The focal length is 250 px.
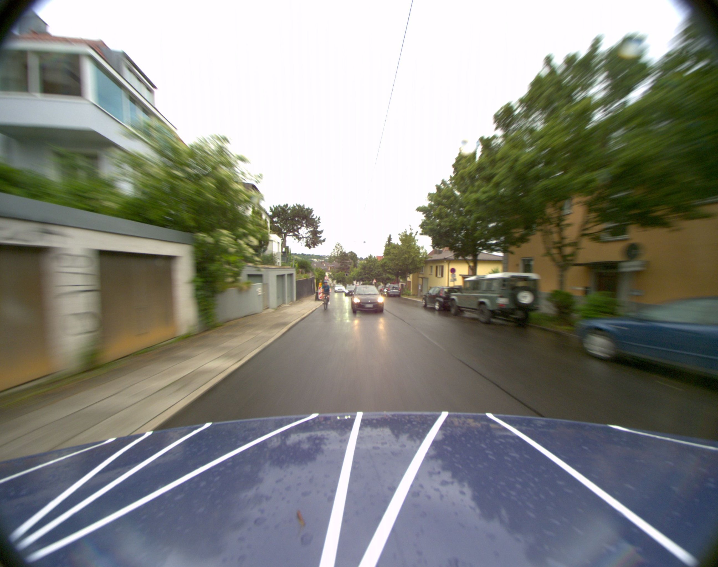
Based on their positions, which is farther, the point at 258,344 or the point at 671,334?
the point at 258,344

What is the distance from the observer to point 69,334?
4.12m

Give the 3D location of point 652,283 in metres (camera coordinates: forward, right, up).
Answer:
(9.61, 11.13, 0.12)

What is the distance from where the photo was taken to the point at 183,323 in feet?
22.6

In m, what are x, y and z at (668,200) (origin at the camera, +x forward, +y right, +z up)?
(6.18, 7.56, 2.10)

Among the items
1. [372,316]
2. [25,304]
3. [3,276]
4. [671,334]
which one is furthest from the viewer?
[372,316]

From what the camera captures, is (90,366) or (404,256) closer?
(90,366)

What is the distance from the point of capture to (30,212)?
3577 millimetres

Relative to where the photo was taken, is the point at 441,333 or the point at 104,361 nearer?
the point at 104,361

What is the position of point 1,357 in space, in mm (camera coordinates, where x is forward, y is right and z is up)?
(3391, -4826, -958)

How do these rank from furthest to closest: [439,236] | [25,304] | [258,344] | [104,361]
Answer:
[439,236], [258,344], [104,361], [25,304]

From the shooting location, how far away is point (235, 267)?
11.0 meters

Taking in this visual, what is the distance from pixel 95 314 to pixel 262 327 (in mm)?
4853

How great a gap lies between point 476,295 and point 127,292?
11.3 metres

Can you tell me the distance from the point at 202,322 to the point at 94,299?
127 inches

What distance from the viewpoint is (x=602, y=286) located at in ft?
37.4

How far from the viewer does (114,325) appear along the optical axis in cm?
504

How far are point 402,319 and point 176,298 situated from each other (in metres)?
8.31

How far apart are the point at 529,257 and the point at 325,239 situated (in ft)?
97.6

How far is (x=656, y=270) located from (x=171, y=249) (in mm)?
16258

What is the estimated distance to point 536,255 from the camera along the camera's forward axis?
15.5 meters

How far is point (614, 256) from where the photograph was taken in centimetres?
1096

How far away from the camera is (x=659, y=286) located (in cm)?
939
